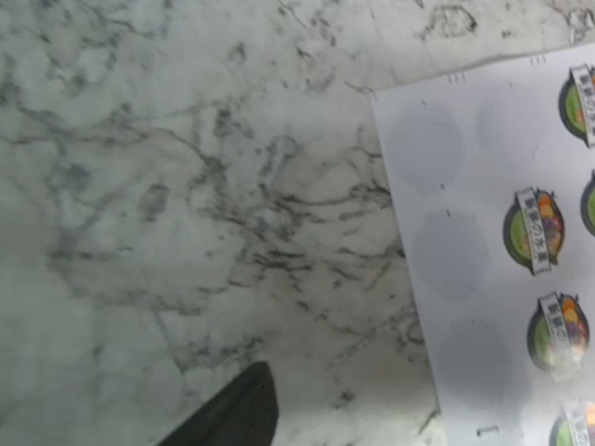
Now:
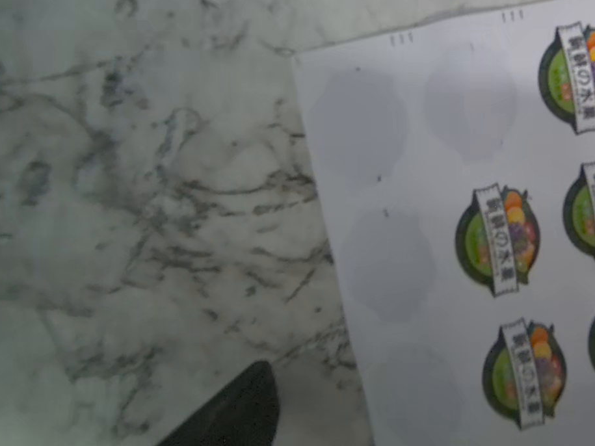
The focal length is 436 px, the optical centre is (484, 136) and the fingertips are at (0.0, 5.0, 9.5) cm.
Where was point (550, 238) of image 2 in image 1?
[572, 228]
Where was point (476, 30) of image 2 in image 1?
[512, 71]
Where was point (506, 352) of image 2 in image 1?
[543, 319]
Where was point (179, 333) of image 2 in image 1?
[277, 323]
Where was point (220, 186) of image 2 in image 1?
[312, 198]
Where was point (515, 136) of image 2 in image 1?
[544, 151]
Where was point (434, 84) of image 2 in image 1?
[482, 112]
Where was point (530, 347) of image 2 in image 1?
[561, 314]
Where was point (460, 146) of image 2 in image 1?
[503, 159]
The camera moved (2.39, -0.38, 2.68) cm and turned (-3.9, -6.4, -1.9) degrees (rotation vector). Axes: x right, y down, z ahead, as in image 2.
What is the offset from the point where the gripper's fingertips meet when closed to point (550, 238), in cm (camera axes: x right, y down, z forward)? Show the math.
Same point in image 1: (572, 228)
Lens distortion: small
Without the rotation = (572, 228) rotated by (3.9, 6.4, 1.9) degrees = (620, 203)
Parallax in x = 620 - 550 = 70 px
Pixels from centre = 620 - 484 = 136 px
Depth = (focal length × move right - pixels from centre × move ahead) / parallax = (436 × 2.39 - 136 × 2.68) / 70 = (1042.04 - 364.48) / 70 = 677.56 / 70 = 9.7 cm
Right of the camera ≈ 1.5 cm
Down from the camera ≈ 2.1 cm
Offset = (right, down, depth) - fingertips = (1.5, 2.1, 9.7) - (0.0, 5.0, 9.5) = (1.5, -2.9, 0.2) cm
Would the fingertips close on that exact spot? no
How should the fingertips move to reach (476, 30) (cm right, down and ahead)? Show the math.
Same point in image 1: (512, 71)
Lens distortion: small
Without the rotation = (512, 71) rotated by (3.9, 6.4, 1.9) degrees = (565, 41)
Parallax in x = 565 - 476 = 89 px
Pixels from centre = 565 - 484 = 81 px
Depth = (focal length × move right - pixels from centre × move ahead) / parallax = (436 × 2.39 - 81 × 2.68) / 89 = (1042.04 - 217.08) / 89 = 824.96 / 89 = 9.3 cm
Right of the camera ≈ -0.2 cm
Down from the camera ≈ -2.1 cm
Offset = (right, down, depth) - fingertips = (-0.2, -2.1, 9.3) - (0.0, 5.0, 9.5) = (-0.2, -7.1, -0.2) cm
Would the fingertips close on that exact spot? no
